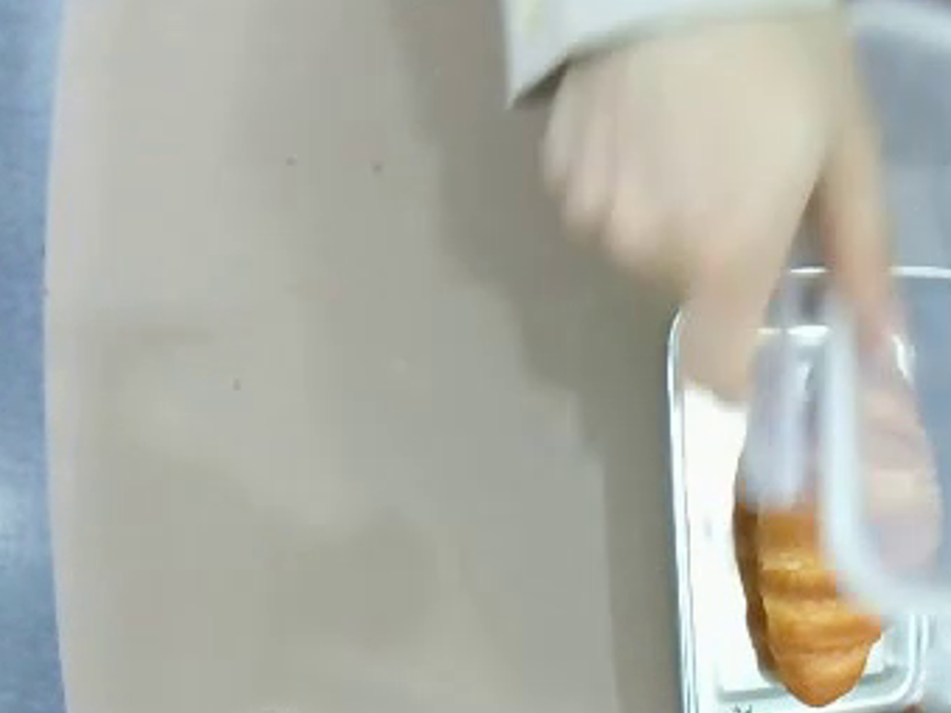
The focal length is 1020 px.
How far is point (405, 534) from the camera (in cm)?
37.2
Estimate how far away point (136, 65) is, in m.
0.34
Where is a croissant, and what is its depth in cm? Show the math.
Position in the image: (812, 635)
Opposite edges: (738, 501), (848, 691)
Apparent size = √((848 - 738)² + (691 - 501)²) = 220 px
Actual size ≈ 8.4 cm
Distance = focal length · actual size / apparent size = 1020 · 8.4 / 220 = 38.9 cm
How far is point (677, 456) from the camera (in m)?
0.37
